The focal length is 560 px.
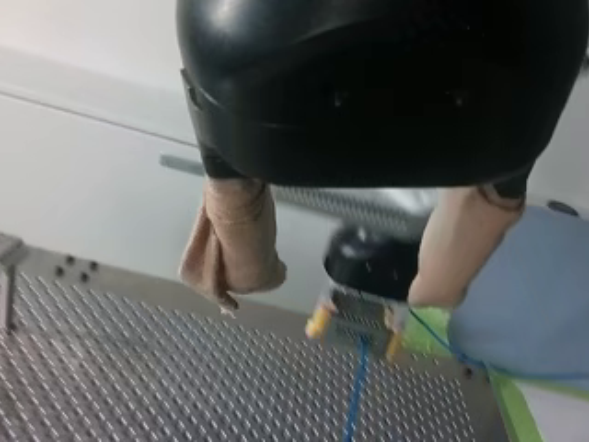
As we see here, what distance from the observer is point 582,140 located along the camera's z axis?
4.260 feet

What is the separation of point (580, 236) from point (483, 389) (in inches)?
22.46

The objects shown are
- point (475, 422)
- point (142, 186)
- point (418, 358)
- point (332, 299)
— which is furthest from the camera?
point (142, 186)

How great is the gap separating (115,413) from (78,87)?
0.876 meters

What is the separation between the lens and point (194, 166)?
3.722 feet

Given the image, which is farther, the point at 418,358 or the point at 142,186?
the point at 142,186

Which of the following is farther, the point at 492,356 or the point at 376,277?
the point at 492,356

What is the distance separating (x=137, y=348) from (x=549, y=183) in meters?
1.101

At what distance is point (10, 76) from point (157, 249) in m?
0.452

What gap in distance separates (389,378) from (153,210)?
2.194 feet

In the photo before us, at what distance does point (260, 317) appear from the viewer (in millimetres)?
710

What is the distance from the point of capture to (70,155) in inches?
44.40

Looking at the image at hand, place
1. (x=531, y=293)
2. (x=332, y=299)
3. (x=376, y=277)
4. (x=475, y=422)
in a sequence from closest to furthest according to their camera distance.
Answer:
(x=376, y=277) → (x=332, y=299) → (x=475, y=422) → (x=531, y=293)

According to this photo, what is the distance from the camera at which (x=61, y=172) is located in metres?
1.136

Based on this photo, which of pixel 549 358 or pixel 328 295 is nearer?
pixel 328 295

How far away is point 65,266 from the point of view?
0.707 m

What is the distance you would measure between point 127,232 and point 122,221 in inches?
1.00

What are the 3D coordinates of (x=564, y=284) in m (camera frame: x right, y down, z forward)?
(0.478, 0.112, 0.972)

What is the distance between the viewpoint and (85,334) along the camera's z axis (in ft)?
1.985

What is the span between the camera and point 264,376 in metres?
0.613

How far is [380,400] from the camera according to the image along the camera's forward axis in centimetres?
62.4

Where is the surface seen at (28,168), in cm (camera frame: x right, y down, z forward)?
(-52.2, -10.3, 113.4)

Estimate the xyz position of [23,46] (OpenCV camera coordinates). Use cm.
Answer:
(-59.4, -38.1, 127.1)
